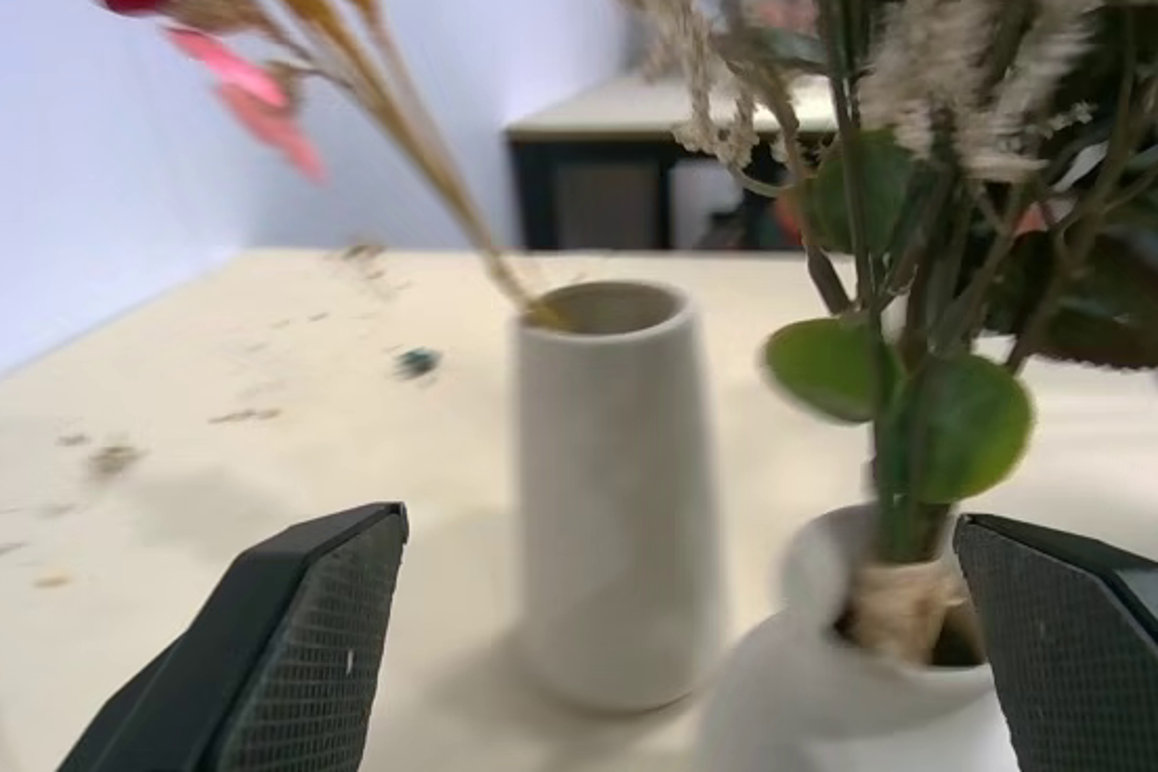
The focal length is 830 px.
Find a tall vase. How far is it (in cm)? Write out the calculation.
Position in the image: (617, 502)
Opposite edges: (618, 283), (622, 709)
Apparent span = √((622 − 618)² + (709 − 283)²) = 426 px
True span ≈ 15.0 cm
Distance = focal length × true span / apparent span = 830 × 15.0 / 426 = 29.2 cm
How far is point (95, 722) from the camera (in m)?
0.061
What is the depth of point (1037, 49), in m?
0.100
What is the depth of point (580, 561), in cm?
27.6
